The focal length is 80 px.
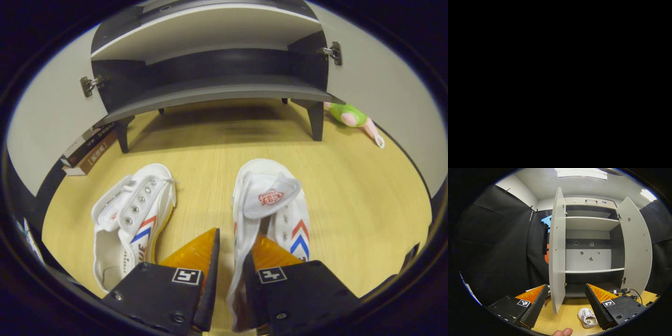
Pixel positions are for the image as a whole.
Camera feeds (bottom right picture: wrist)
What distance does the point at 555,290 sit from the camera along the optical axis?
23.0cm

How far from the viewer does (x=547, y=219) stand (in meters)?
1.056

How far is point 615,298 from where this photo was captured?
0.197 ft

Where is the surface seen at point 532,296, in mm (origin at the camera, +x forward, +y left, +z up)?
(98, 50, -84)

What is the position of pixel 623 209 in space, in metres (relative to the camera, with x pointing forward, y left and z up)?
(0.313, -0.465, 0.379)

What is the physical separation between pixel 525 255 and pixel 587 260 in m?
0.795

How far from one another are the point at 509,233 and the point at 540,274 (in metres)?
0.722

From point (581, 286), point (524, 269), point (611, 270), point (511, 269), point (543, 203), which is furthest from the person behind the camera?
point (543, 203)

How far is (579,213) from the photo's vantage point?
673 mm

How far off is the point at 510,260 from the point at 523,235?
0.419 meters

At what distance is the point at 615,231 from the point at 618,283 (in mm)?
547

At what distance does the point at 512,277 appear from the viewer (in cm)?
70.6

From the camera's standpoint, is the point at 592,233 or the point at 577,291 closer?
the point at 577,291

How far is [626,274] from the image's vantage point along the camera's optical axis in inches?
13.71

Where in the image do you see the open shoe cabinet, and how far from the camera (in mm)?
(588,238), 725 mm

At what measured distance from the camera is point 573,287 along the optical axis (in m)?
0.573

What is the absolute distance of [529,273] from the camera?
3.190ft

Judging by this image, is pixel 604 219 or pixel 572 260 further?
pixel 572 260
